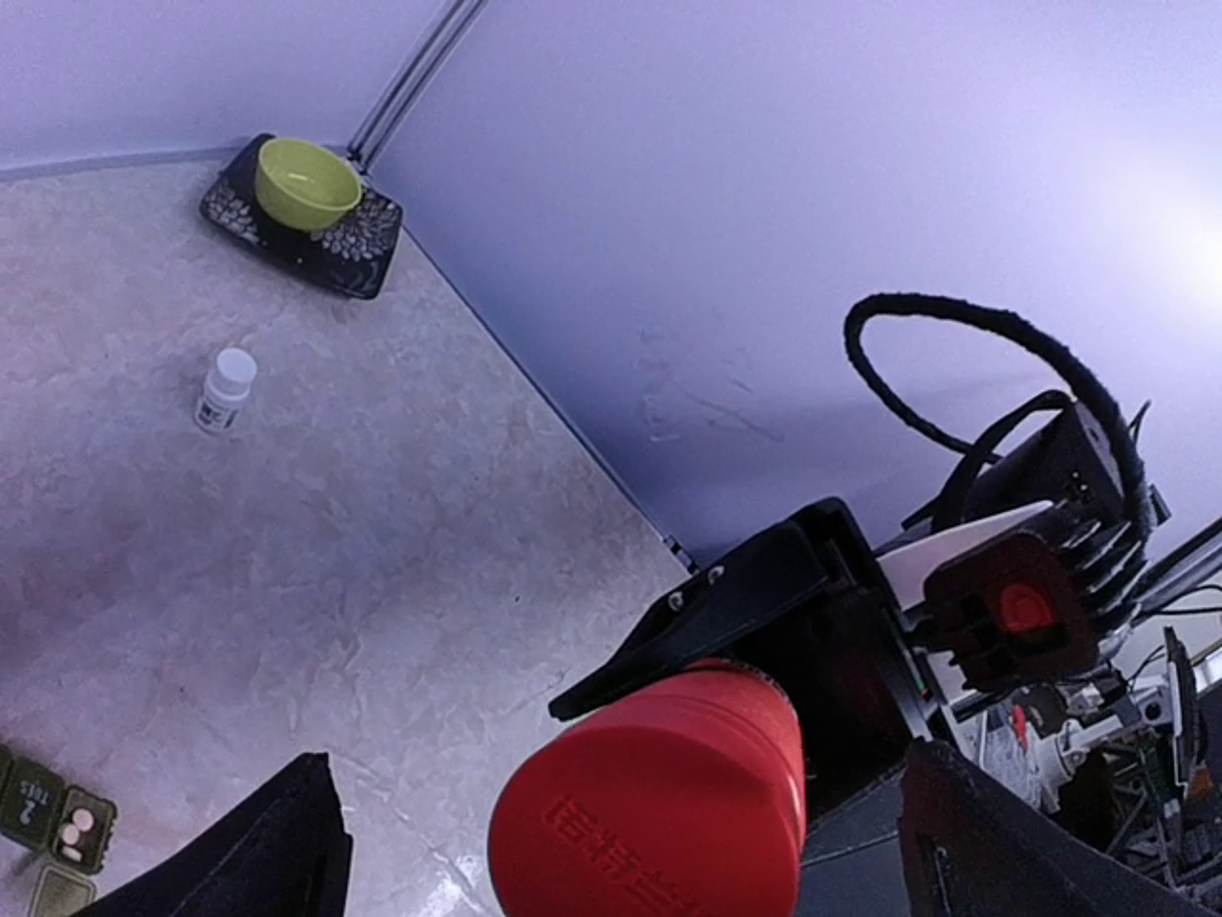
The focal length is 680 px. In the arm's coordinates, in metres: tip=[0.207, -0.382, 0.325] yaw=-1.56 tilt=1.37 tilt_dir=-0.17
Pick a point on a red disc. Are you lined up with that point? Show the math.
Red disc: pixel (663, 810)
Going straight down, the gripper lands at: (622, 793)
Offset right in the picture ~ 0.004 m
Offset up in the picture ~ -0.004 m
Picture right, in the arm's axes = (cos(yaw), sin(yaw)) = (cos(-1.56), sin(-1.56)) = (0.011, -1.000)
Picture up, in the arm's axes = (-sin(yaw), cos(yaw)) = (1.000, 0.011)
Move = offset right * picture right + offset up * picture up = 0.004 * (0.011, -1.000) + (-0.004) * (1.000, 0.011) = (-0.004, -0.004) m
New position = tip + move = (0.207, -0.382) + (-0.004, -0.004) = (0.203, -0.386) m
Length of the move = sqrt((-0.004)**2 + (-0.004)**2) = 0.006 m
Lined up (within 0.02 m)? 0.006 < 0.02, so yes
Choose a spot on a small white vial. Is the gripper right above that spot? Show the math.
Small white vial: pixel (231, 373)
Going straight down, the gripper lands at: (622, 793)
Offset right in the picture ~ -0.114 m
Offset up in the picture ~ 0.296 m
Picture right, in the arm's axes = (cos(yaw), sin(yaw)) = (cos(-1.56), sin(-1.56)) = (0.011, -1.000)
Picture up, in the arm's axes = (-sin(yaw), cos(yaw)) = (1.000, 0.011)
Move = offset right * picture right + offset up * picture up = -0.114 * (0.011, -1.000) + 0.296 * (1.000, 0.011) = (0.295, 0.117) m
New position = tip + move = (0.207, -0.382) + (0.295, 0.117) = (0.502, -0.265) m
Length of the move = sqrt(0.295**2 + 0.117**2) = 0.317 m
Lined up (within 0.02 m)? 0.317 >= 0.02, so no
